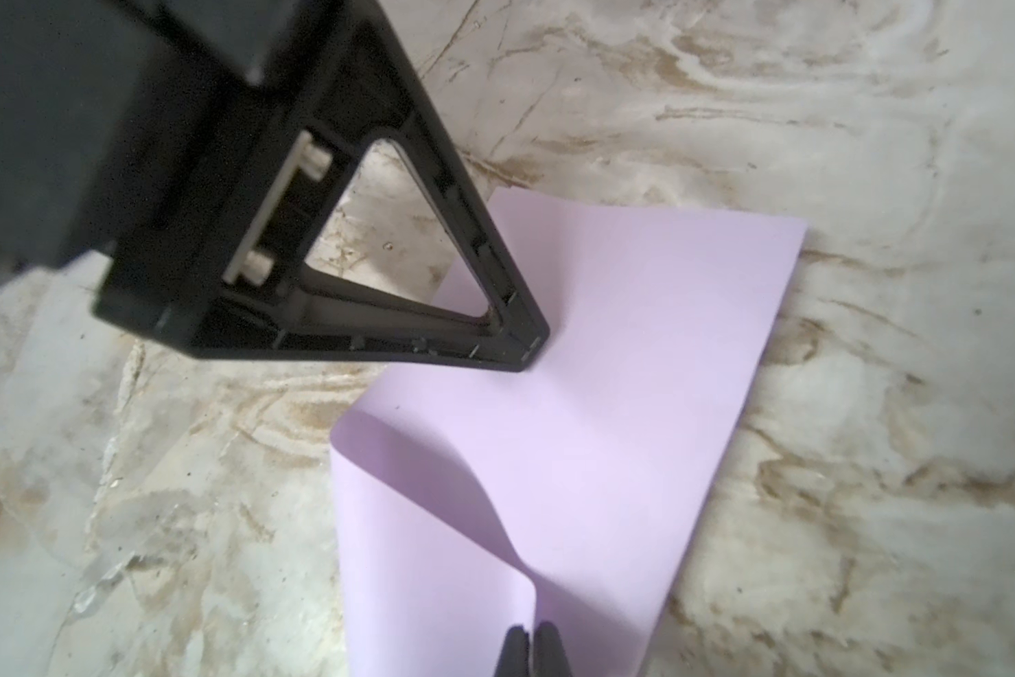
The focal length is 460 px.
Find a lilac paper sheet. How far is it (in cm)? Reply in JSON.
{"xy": [521, 489], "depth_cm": 11.9}
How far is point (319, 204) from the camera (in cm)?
8.5
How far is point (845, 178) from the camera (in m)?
0.124
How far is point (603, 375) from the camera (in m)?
0.123
